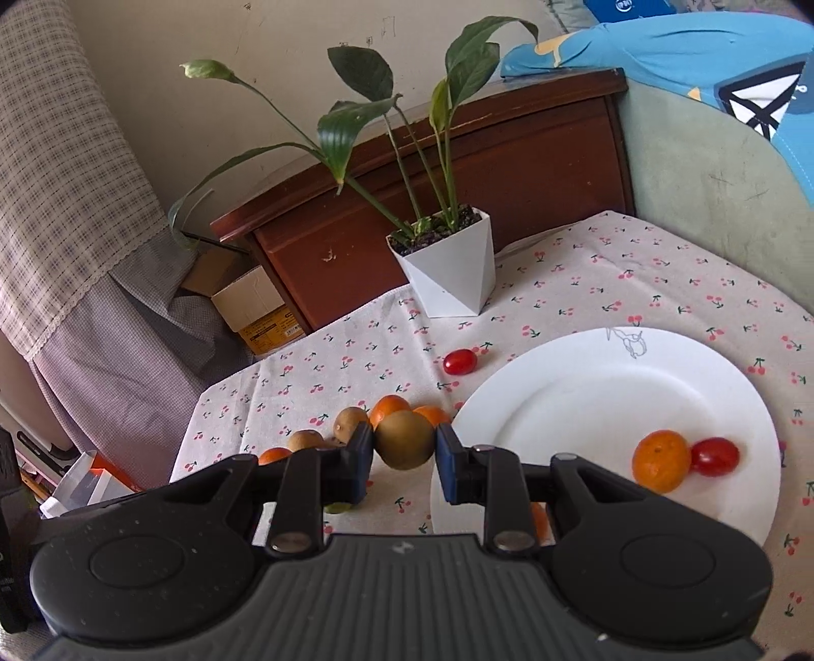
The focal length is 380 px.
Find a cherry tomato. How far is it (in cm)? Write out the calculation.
Position in the image: (462, 361)
Endpoints: (443, 362), (476, 362)
Size in the image = 476 - 443 = 33 px
Real size: about 2.6 cm
Depth = focal length * real size / size in the image = 380 * 2.6 / 33 = 29.9 cm
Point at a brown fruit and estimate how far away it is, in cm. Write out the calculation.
Position in the image: (405, 434)
Endpoints: (404, 410), (404, 470)
Size in the image = 470 - 410 = 60 px
Real size: about 2.2 cm
Depth = focal length * real size / size in the image = 380 * 2.2 / 60 = 13.9 cm
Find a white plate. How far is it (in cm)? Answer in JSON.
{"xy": [589, 393], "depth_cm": 22.2}
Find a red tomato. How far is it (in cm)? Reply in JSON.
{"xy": [716, 457], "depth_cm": 13.3}
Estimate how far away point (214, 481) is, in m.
0.076
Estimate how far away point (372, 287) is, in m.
0.427
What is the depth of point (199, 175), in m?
0.679
